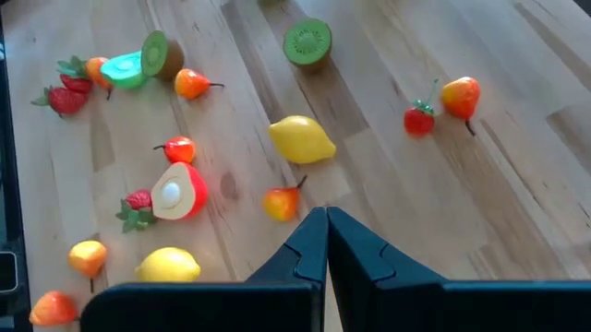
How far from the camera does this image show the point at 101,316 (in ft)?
0.11

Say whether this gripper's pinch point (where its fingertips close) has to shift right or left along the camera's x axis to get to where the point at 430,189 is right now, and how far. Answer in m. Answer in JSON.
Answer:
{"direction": "right", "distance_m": 0.104}

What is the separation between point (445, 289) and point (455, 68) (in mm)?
305

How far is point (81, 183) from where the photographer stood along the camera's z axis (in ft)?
1.13

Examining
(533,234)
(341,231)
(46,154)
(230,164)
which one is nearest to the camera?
(341,231)

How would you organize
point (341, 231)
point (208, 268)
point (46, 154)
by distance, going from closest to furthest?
point (341, 231), point (208, 268), point (46, 154)

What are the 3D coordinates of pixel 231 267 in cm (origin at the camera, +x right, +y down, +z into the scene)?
(-6.7, 9.7, 28.3)

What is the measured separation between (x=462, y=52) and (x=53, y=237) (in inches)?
18.93

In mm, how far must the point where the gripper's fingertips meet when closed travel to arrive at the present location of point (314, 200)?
175

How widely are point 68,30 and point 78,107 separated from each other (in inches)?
5.36

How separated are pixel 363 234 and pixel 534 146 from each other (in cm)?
25.8

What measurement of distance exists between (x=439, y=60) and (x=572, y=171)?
0.15 m

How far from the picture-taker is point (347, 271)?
0.07m

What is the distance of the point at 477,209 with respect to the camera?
252 mm

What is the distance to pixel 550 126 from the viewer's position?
0.842ft

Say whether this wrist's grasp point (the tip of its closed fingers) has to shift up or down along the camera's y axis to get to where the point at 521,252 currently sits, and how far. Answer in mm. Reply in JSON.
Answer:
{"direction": "down", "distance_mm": 51}

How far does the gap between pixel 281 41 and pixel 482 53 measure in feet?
0.68

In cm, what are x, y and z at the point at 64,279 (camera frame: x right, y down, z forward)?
(-25.5, 12.2, 31.6)

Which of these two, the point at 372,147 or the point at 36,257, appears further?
the point at 36,257

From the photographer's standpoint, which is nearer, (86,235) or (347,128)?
(347,128)

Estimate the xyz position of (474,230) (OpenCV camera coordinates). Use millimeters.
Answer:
(145, 54, 249)

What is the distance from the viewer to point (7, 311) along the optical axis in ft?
1.03

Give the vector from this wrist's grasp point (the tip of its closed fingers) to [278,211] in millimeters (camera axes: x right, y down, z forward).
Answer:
(-31, 21, 154)

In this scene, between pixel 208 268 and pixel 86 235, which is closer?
pixel 208 268

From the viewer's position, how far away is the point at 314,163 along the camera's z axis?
293mm

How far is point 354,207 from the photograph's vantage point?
0.27 metres

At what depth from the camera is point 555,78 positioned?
0.27 m
